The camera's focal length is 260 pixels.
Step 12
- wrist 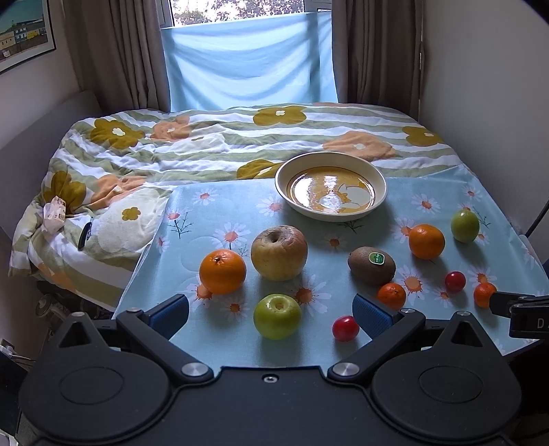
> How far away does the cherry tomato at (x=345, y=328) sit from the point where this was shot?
10.2 in
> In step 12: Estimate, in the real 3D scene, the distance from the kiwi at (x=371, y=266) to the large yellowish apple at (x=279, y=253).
4.6 in
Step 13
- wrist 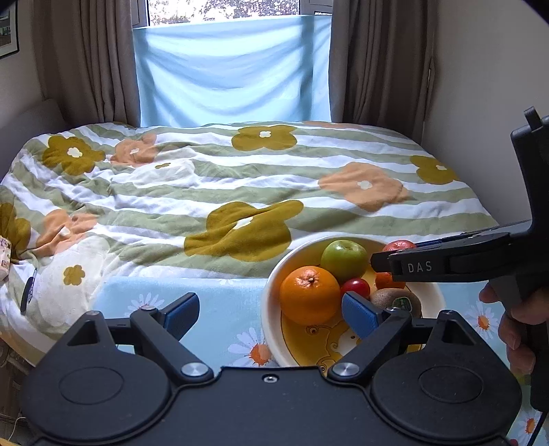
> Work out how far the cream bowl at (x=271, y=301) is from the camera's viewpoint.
9.6 in
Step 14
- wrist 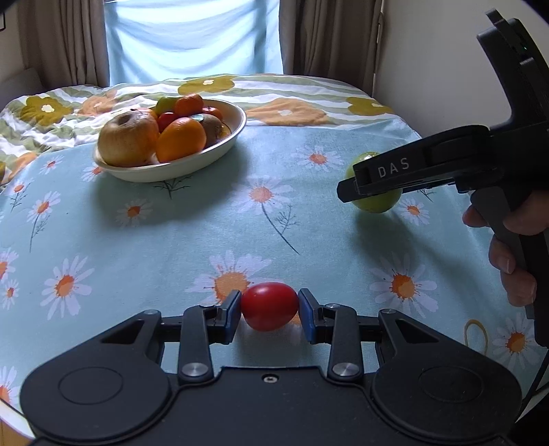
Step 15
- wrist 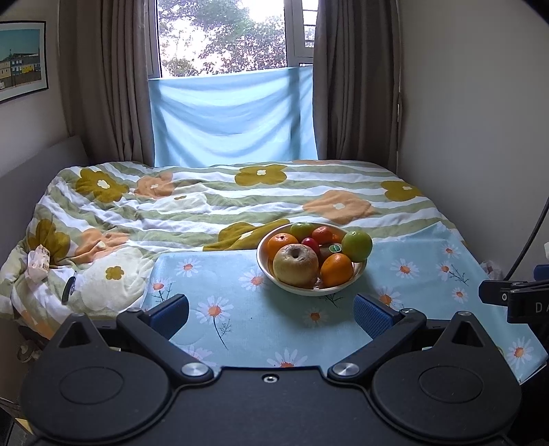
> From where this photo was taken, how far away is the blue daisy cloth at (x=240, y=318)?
15.3 in
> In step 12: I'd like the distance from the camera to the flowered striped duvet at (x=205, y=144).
41.4 in
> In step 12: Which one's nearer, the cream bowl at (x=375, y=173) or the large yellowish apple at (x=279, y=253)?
The large yellowish apple
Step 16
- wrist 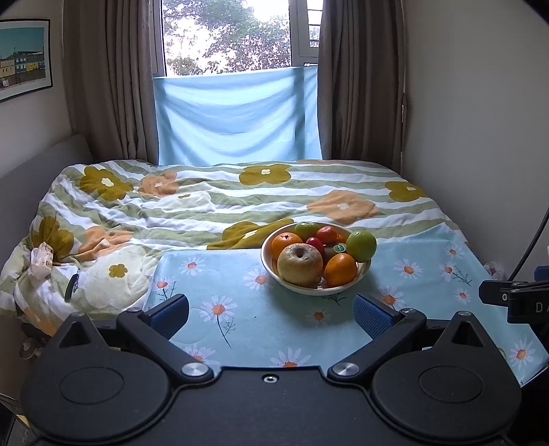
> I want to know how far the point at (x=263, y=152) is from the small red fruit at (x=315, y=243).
54.5 in
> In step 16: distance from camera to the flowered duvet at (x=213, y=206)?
42.5 in
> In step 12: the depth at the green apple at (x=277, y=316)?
10.1 in
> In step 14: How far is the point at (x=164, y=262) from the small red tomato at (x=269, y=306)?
4.2 in
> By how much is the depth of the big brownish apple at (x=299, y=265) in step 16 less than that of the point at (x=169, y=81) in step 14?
25.4 in
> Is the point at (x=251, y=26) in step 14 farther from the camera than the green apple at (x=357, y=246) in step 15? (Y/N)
Y
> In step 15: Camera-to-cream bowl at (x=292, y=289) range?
15.3 in
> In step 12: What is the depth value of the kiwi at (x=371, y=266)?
11.9 in
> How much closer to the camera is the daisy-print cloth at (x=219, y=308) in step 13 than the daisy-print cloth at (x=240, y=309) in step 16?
5.0 in
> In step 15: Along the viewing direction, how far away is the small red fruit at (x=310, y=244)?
17.7 in
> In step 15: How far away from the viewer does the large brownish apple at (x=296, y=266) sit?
15.3 in
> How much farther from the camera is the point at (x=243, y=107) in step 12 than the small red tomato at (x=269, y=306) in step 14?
45.8 in
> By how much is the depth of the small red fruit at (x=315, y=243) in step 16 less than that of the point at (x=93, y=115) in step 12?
30.8 in
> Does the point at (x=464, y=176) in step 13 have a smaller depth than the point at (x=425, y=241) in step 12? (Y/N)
N
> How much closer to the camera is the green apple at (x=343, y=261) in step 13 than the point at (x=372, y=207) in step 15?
29.1 in
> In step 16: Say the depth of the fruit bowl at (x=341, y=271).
15.5 in
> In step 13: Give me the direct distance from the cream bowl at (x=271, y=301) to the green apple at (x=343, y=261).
3.3 in
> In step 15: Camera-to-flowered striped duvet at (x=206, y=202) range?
43.4 in
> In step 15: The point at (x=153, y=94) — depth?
55.0 in
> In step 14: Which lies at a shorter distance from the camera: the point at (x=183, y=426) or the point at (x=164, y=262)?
The point at (x=183, y=426)
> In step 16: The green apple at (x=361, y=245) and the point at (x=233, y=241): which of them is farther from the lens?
The point at (x=233, y=241)
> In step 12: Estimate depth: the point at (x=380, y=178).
17.0 in
